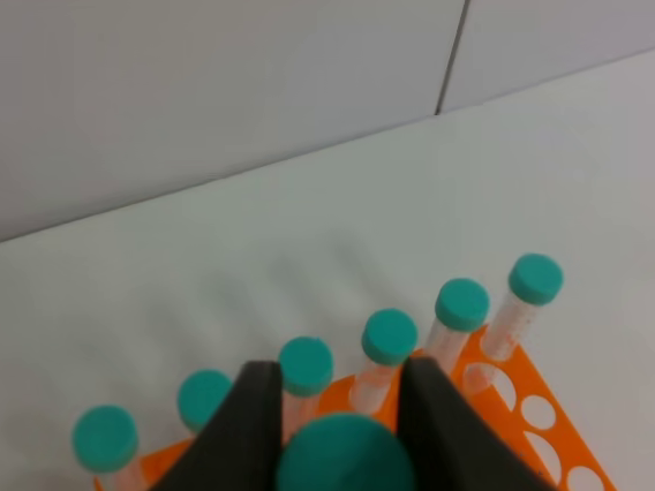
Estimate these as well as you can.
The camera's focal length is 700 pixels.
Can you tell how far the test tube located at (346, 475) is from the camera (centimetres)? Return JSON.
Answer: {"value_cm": 9.4}
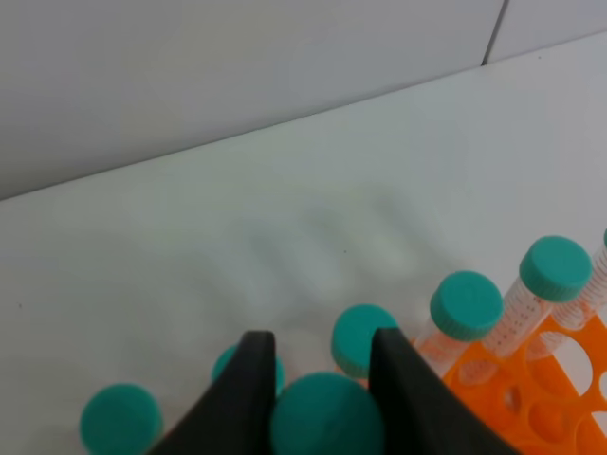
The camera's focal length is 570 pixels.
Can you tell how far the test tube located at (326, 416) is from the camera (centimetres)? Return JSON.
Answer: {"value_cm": 9.7}
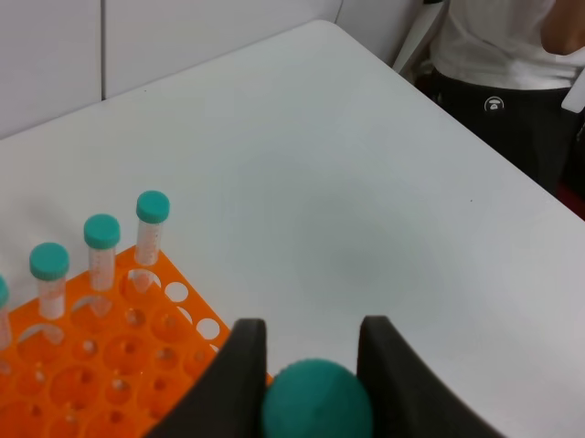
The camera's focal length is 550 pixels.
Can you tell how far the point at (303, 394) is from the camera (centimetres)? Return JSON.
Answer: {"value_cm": 9.4}
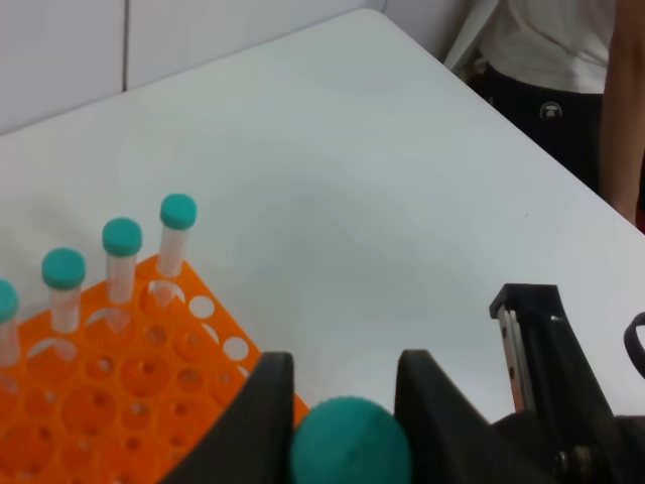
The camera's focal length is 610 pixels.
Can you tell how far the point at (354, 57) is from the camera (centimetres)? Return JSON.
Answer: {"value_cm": 61.8}
